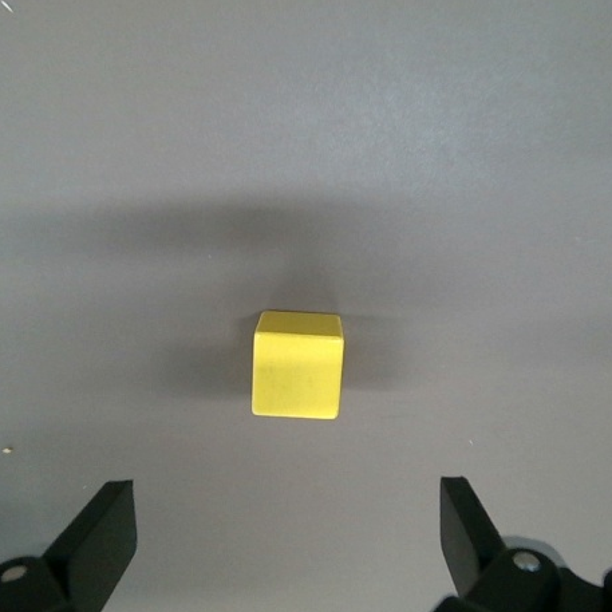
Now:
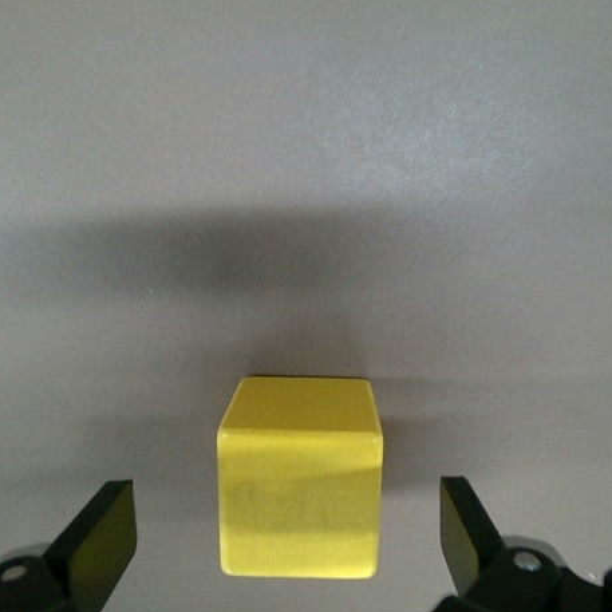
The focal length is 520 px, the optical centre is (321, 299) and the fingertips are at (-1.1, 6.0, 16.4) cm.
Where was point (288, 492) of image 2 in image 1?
[291, 369]
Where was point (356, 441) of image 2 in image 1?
[329, 341]
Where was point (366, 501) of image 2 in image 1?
[334, 374]
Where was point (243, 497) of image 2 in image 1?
[266, 371]
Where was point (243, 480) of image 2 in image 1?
[267, 361]
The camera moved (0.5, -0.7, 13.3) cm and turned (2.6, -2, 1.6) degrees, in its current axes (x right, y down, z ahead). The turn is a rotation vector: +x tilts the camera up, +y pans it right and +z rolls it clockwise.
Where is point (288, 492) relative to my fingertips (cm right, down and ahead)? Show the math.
Match in image 1: (291, 369)
Lens distortion: small
Without the rotation = (291, 369) rotated by (-2.6, 2, -1.6) degrees = (311, 394)
Shift in y = 394 - 492 = -98 px
Pixels from centre = 394 - 299 = 95 px
Depth = (focal length · move down - pixels from centre · move ahead) / shift = (520 · (-0.7) - 95 · 13.3) / (-98) = (-364 - 1263.5) / (-98) = -1627.5 / (-98) = 16.6 cm
Right of the camera = (x - centre x) · depth / focal length = (288 - 321) · 16.6 / 520 = -1.1 cm
Down from the camera = (y - centre y) · depth / focal length = (492 - 299) · 16.6 / 520 = 6.2 cm
From the fingertips = (right, down, depth) - fingertips = (-1.1, 6.2, 16.6) - (-1.1, 6.0, 16.4) = (0.0, 0.2, 0.2) cm
Between the fingers? yes
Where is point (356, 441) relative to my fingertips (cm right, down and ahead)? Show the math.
Match in image 1: (329, 341)
Lens distortion: small
Without the rotation = (329, 341) rotated by (-2.6, 2, -1.6) degrees = (349, 364)
Shift in y = 364 - 441 = -77 px
Pixels from centre = 364 - 299 = 65 px
Depth = (focal length · move down - pixels from centre · move ahead) / shift = (520 · (-0.7) - 65 · 13.3) / (-77) = (-364 - 864.5) / (-77) = -1228.5 / (-77) = 16.0 cm
Right of the camera = (x - centre x) · depth / focal length = (356 - 321) · 16.0 / 520 = 1.1 cm
Down from the camera = (y - centre y) · depth / focal length = (441 - 299) · 16.0 / 520 = 4.4 cm
From the fingertips = (right, down, depth) - fingertips = (1.1, 4.4, 16.0) - (-1.1, 6.0, 16.4) = (2.2, -1.6, -0.4) cm
Between the fingers? maybe
